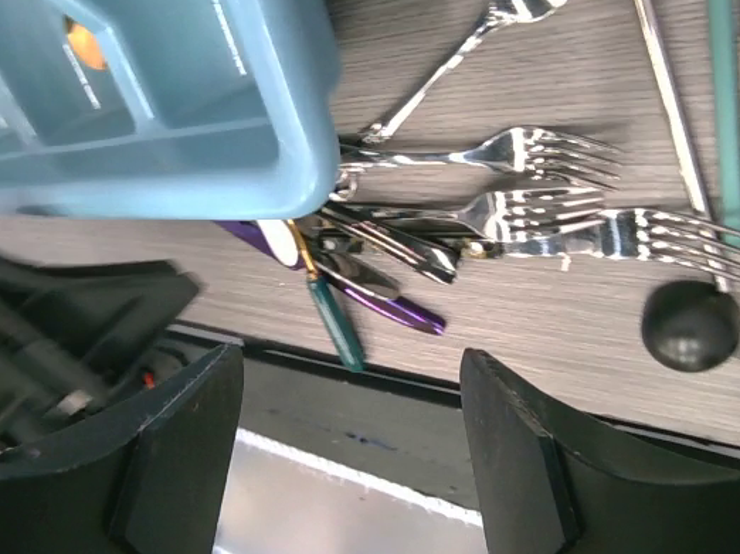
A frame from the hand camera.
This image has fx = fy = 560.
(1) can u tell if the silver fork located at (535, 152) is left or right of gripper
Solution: right
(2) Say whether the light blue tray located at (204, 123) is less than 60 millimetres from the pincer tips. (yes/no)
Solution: no
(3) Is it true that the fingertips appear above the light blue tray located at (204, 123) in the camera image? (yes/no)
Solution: no
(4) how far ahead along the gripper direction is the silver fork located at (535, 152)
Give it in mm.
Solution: about 109 millimetres
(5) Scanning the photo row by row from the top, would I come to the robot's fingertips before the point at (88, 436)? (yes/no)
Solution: yes
